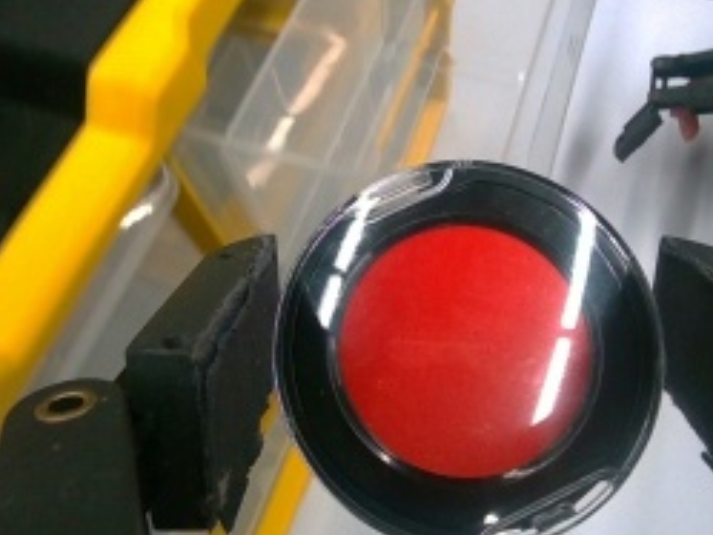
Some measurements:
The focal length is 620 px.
**Question:** From this vantage point, how far off is point (582,470)?
**Answer:** 7.8cm, roughly.

**Question:** From this vantage point, how far off is point (439,318)?
**Answer:** 8.4cm, roughly.

**Question:** From this vantage point, how far off is point (657,456)?
**Answer:** 38.8cm, roughly.

**Question:** From this vantage point, how far off is point (702,459)?
**Answer:** 38.4cm, roughly.

**Question:** From this vantage point, how far off is point (473,301)?
**Answer:** 8.4cm, roughly.

**Question:** From this vantage point, how far off is point (90,230)?
**Answer:** 12.8cm, roughly.

**Question:** From the camera, how far is point (241,390)?
**Answer:** Estimated at 8.1cm.

**Question:** Give an estimate of the distance between point (241,390) and point (473,301).
**Answer:** Roughly 3.2cm in a straight line.

